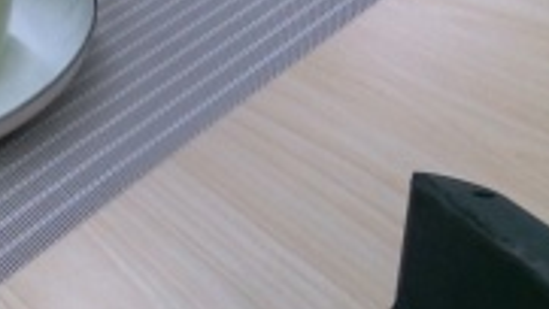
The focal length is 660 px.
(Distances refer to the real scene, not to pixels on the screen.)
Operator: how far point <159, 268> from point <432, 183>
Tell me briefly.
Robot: It comes to 0.179 metres.
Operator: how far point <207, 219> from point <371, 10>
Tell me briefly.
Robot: It comes to 0.165 metres.
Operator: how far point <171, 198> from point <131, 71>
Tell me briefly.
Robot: It comes to 0.091 metres.
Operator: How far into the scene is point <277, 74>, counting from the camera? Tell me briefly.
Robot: Estimated at 0.341 metres.
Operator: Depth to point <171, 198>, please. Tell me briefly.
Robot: 0.284 metres or so.
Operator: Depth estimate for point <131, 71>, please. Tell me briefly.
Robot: 0.343 metres, roughly.
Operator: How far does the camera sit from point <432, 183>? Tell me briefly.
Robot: 0.098 metres, roughly.
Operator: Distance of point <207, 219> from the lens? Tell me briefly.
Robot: 0.276 metres from the camera.
